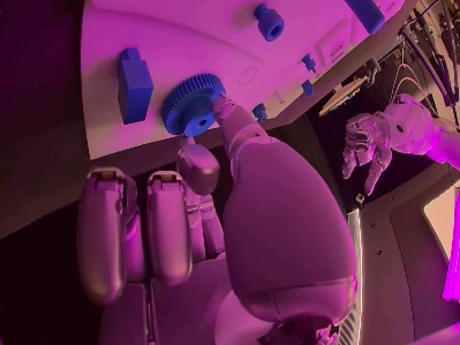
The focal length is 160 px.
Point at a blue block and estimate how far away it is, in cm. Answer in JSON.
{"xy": [134, 83], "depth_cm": 5.4}
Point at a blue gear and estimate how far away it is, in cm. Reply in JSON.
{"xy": [193, 104], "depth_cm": 11.4}
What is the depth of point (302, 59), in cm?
17.7
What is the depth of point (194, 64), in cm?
9.6
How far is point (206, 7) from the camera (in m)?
0.061
